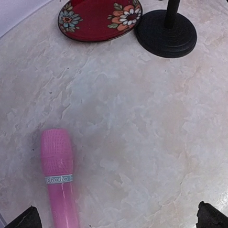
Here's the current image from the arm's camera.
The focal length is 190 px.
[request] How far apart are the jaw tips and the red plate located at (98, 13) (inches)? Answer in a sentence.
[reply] The distance from the fingertips to the red plate located at (98, 13) is 13.7 inches.
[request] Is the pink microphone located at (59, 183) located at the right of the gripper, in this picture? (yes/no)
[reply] no
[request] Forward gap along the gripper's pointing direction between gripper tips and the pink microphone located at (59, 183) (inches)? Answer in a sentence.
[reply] Moving straight along its axis, the tool tip reaches the level of the pink microphone located at (59, 183) after 4.0 inches.
